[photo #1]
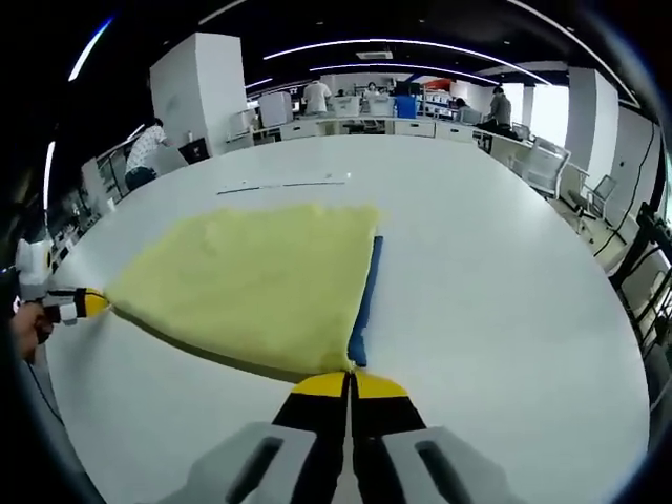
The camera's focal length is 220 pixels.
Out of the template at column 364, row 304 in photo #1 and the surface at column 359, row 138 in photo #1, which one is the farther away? The surface at column 359, row 138 in photo #1
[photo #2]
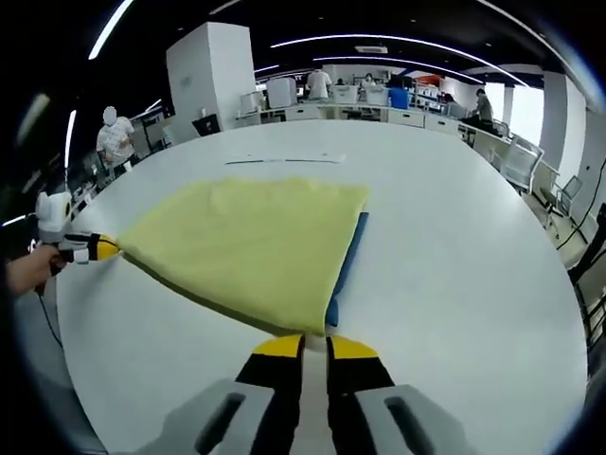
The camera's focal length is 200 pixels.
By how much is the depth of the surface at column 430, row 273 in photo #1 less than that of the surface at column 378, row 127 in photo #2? 0.462 metres
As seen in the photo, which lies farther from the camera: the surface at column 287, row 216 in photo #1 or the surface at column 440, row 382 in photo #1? The surface at column 287, row 216 in photo #1
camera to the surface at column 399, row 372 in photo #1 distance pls 0.126 metres
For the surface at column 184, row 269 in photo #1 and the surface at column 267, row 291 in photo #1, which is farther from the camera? The surface at column 184, row 269 in photo #1
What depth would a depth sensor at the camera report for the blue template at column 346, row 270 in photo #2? 0.169 metres
